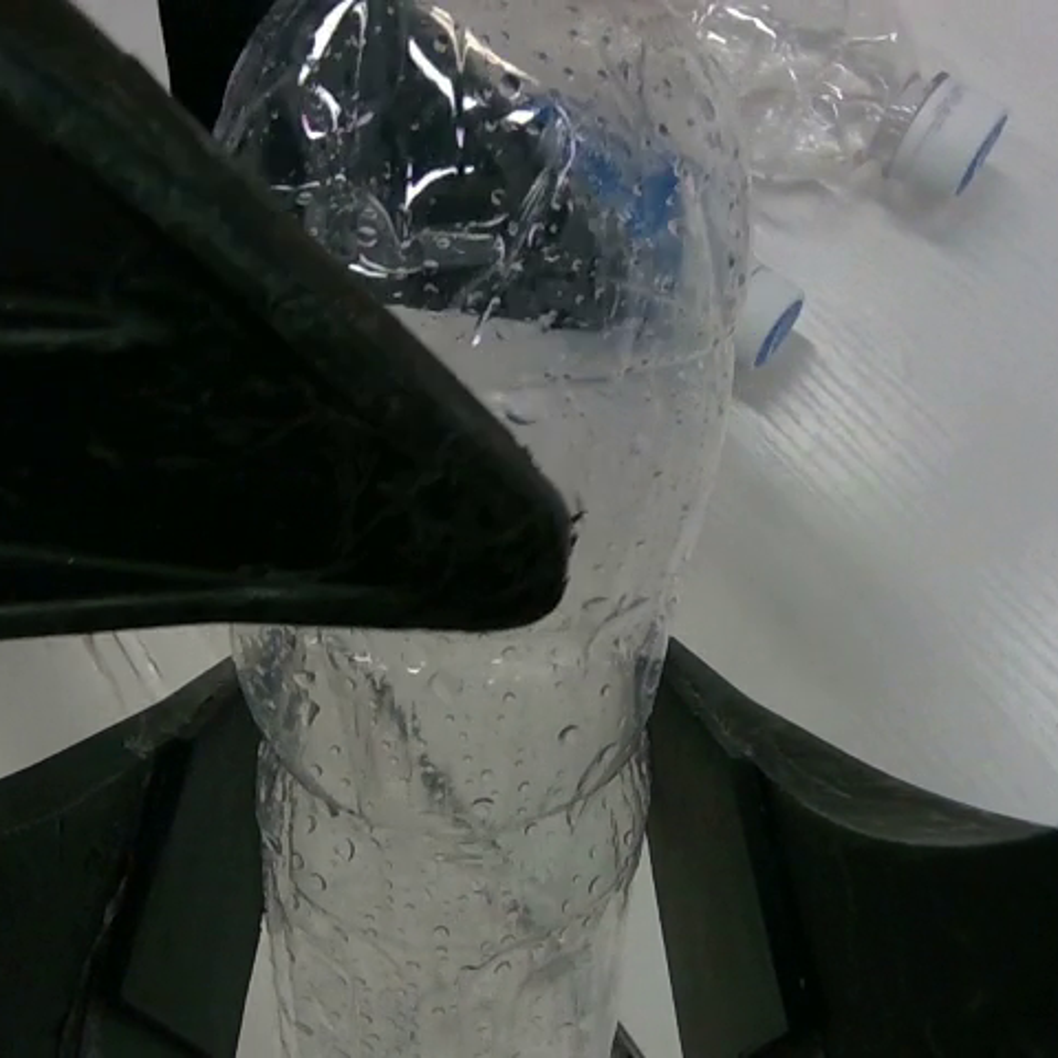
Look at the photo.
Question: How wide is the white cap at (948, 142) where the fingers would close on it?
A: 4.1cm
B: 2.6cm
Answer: B: 2.6cm

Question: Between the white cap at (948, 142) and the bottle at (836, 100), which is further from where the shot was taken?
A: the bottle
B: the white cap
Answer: A: the bottle

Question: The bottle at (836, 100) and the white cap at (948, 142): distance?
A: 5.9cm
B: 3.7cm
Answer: A: 5.9cm

